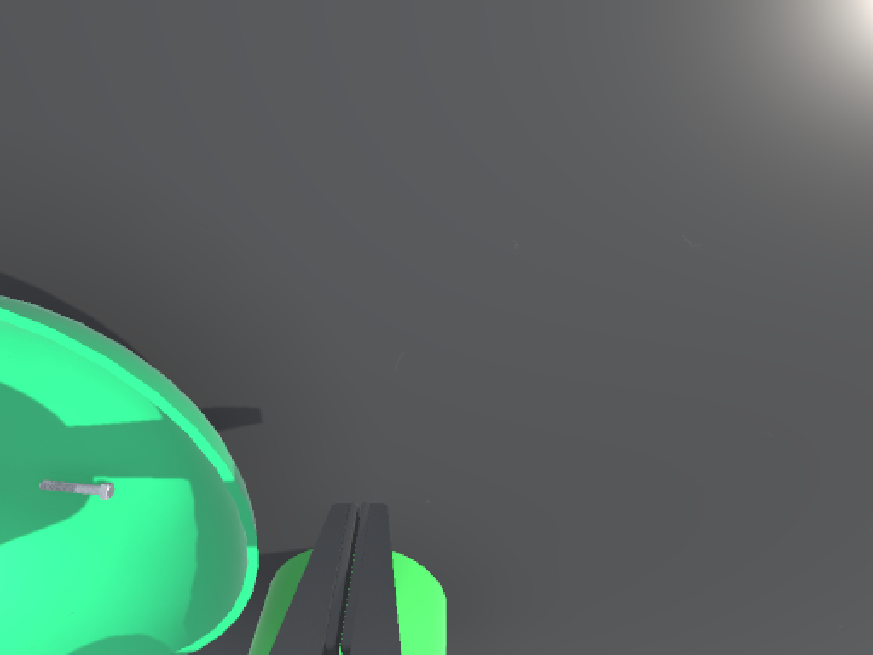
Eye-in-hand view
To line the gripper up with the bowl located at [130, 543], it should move nine centimetres left and six centimetres down.
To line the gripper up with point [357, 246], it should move zero centimetres left and five centimetres up.
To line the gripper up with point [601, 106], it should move five centimetres right and eight centimetres up.
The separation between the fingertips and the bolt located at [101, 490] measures ten centimetres.
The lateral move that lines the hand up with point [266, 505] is four centimetres left.
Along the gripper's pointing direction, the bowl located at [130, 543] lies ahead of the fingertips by four centimetres.
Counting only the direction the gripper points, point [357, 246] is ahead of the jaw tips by four centimetres.
